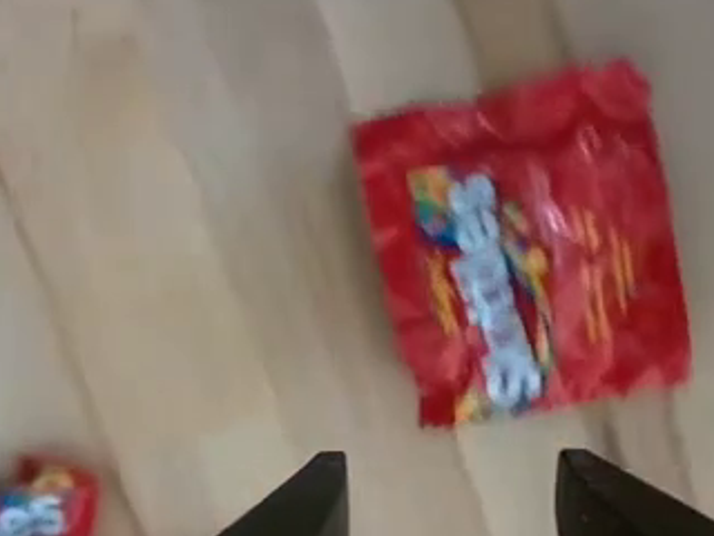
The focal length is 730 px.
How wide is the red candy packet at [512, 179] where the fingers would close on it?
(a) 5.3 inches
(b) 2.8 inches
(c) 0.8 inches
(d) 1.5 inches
(b) 2.8 inches
